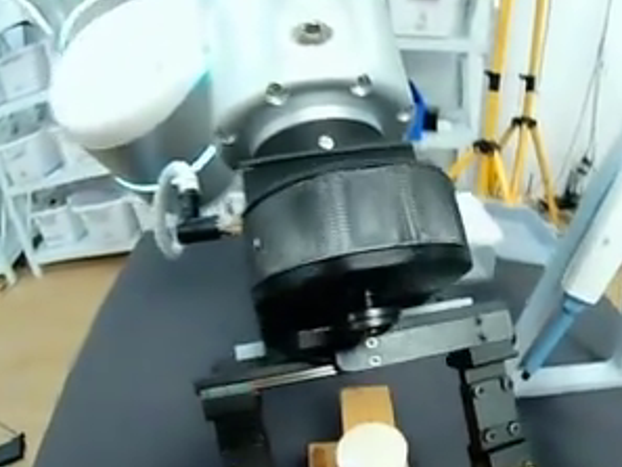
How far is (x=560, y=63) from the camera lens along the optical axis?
2024 mm

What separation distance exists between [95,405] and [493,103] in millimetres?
1647

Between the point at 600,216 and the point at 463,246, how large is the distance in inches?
6.91

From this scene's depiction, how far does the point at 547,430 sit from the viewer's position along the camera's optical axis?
329 millimetres

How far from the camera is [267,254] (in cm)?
11.6

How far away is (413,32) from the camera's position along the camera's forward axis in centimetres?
155.6

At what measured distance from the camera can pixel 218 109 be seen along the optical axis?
0.19 meters

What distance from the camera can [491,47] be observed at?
4.997 ft

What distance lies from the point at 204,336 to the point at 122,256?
1.97 meters

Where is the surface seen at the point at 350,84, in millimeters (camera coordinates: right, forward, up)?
(14, 175, 62)

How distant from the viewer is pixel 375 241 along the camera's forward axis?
0.11m

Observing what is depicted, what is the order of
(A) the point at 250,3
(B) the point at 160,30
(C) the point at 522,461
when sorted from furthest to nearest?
(B) the point at 160,30, (A) the point at 250,3, (C) the point at 522,461

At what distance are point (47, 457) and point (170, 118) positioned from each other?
363 millimetres

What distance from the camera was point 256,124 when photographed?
0.19 metres

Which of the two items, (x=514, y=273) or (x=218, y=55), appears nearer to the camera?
(x=218, y=55)

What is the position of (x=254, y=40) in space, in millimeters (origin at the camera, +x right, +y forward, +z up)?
(-28, 183, 86)

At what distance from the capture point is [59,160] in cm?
201.0

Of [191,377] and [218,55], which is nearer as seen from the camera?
[218,55]

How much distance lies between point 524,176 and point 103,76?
2460mm

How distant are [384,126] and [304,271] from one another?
0.11m

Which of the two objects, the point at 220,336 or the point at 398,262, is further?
the point at 220,336

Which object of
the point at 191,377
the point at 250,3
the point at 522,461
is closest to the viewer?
the point at 522,461

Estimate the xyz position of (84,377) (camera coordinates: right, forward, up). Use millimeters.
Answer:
(-276, 456, -151)
